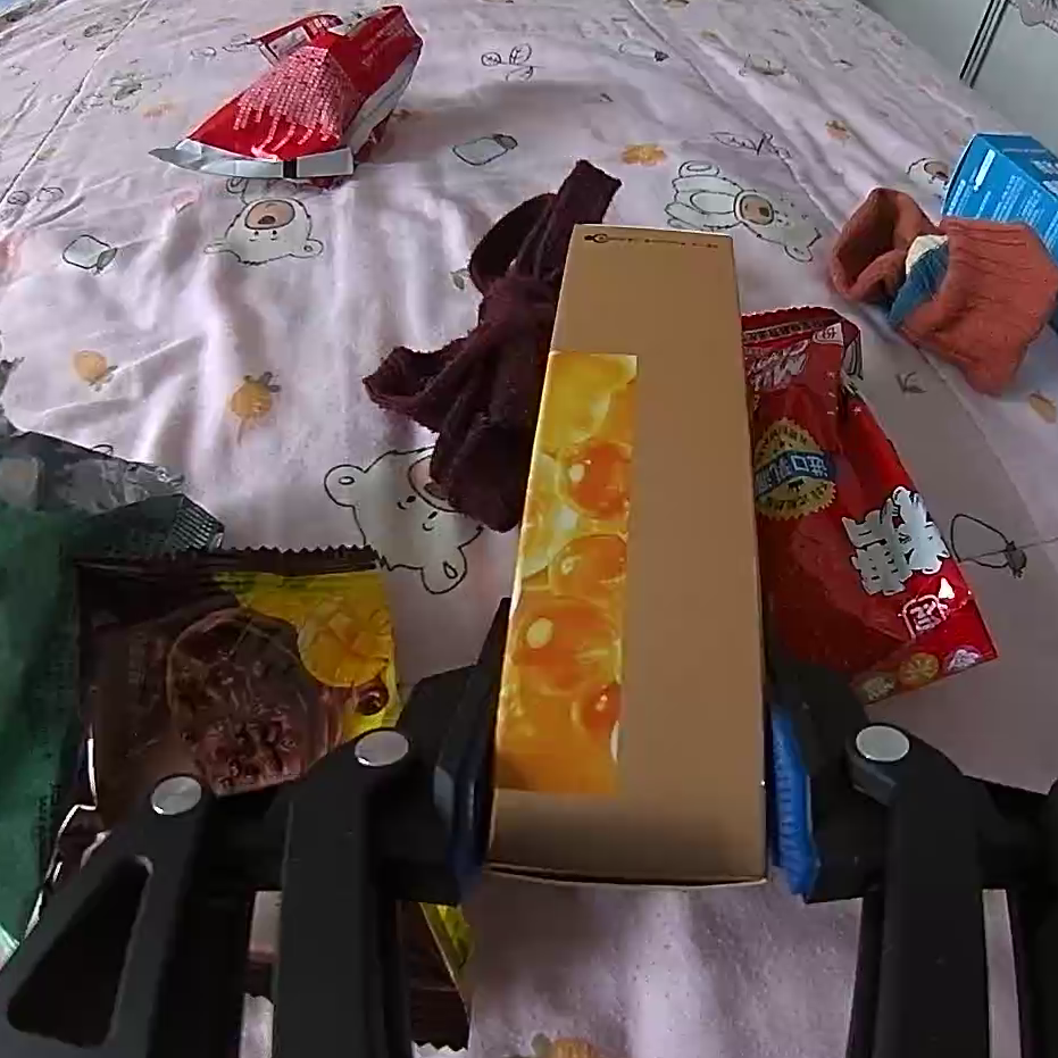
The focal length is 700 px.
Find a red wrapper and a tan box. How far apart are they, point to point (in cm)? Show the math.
Red wrapper: pixel (856, 526), depth ≈ 13.2 cm
Tan box: pixel (640, 526), depth ≈ 10.0 cm
Gap across the image ≈ 4.3 cm
Depth gap = 13.2 - 10.0 = 3.2 cm
Distance = √(gap across the image² + depth gap²) = √(4.3² + 3.2²) = 5.4 cm
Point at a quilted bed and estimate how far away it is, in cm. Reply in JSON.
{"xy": [174, 322], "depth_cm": 17.1}
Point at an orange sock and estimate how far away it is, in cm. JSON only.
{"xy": [981, 299], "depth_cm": 19.4}
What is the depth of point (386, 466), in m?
0.153
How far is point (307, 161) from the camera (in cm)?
21.1
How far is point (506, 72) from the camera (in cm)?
29.5
